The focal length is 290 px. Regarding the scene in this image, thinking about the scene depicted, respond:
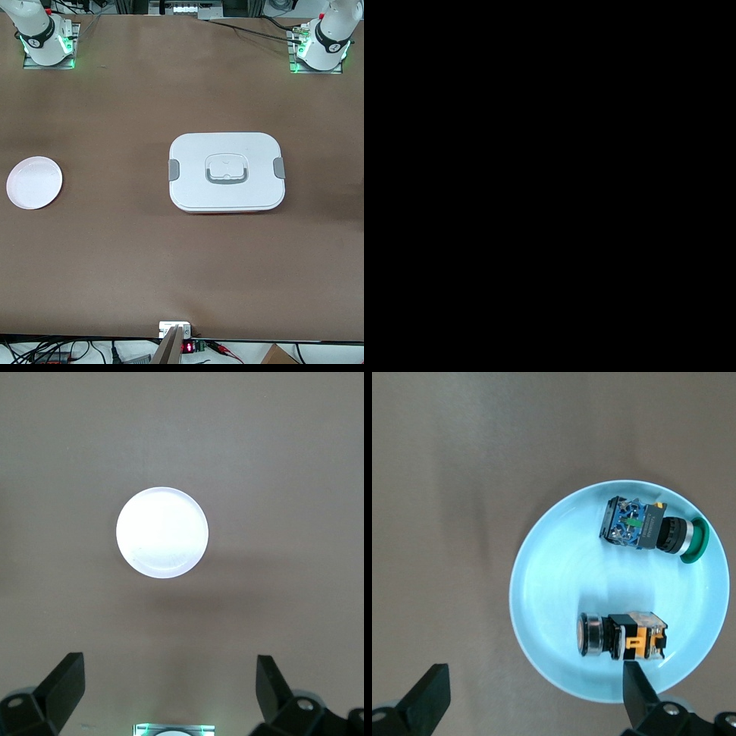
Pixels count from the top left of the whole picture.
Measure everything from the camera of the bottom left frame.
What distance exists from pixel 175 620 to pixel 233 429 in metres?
0.41

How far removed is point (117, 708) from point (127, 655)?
141mm

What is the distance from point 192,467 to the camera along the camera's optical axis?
0.58 meters

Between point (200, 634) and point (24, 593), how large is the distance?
1.291 ft

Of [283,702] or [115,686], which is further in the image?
[115,686]

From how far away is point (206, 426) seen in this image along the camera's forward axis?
56.7 centimetres

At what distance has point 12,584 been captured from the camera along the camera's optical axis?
0.64m

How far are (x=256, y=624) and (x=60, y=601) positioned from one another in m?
0.43

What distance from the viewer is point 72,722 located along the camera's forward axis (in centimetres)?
70.3

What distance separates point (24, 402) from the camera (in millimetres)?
569

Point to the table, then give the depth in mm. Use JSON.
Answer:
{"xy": [167, 668], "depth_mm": 668}

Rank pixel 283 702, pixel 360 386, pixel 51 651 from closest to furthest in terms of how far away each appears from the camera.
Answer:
pixel 283 702
pixel 360 386
pixel 51 651

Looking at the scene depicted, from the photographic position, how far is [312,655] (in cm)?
65.3

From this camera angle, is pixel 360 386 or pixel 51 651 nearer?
pixel 360 386

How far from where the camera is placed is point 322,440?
56.6 cm

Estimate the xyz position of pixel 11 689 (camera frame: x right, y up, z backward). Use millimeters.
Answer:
(-396, -315, -689)

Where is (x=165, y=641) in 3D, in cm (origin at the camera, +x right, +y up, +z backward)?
(-3.8, -19.6, -65.6)

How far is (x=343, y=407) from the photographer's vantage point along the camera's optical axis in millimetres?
553
